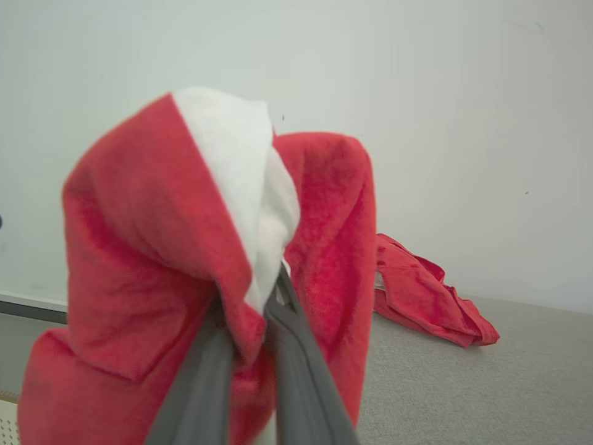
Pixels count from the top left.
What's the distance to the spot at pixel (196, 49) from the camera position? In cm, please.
55.3 cm
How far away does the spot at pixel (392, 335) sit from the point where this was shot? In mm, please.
393 mm
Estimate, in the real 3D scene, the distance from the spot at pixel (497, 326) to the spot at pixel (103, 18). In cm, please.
83.7 cm
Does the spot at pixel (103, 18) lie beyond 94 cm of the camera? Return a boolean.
false
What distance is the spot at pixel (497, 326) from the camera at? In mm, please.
465 mm
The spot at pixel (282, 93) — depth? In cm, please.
59.1 cm
